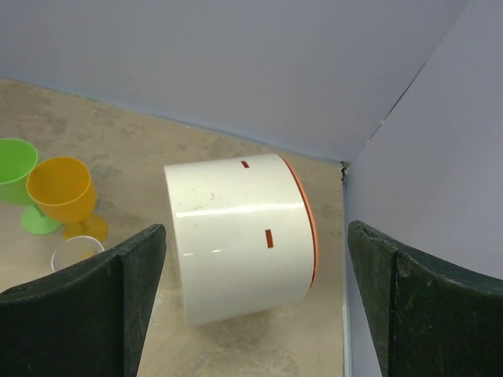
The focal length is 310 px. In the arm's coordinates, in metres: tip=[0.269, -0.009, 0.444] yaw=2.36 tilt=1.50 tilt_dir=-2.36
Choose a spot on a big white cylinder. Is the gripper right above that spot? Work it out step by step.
Big white cylinder: pixel (245, 228)
Going straight down, the gripper lands at: (201, 351)
Error right in the picture ≈ 0.027 m
Error up in the picture ≈ 0.103 m
Picture right, in the arm's axes = (cos(yaw), sin(yaw)) = (cos(2.36), sin(2.36)) = (-0.710, 0.704)
Picture up, in the arm's axes = (-sin(yaw), cos(yaw)) = (-0.704, -0.710)
Move = error right × picture right + error up × picture up = 0.027 × (-0.710, 0.704) + 0.103 × (-0.704, -0.710) = (-0.092, -0.054) m
New position = tip + move = (0.269, -0.009) + (-0.092, -0.054) = (0.177, -0.063) m
Length of the move = √((-0.092)² + (-0.054)²) = 0.107 m
Lined up (within 0.02 m)? 0.107 ≥ 0.02, so no
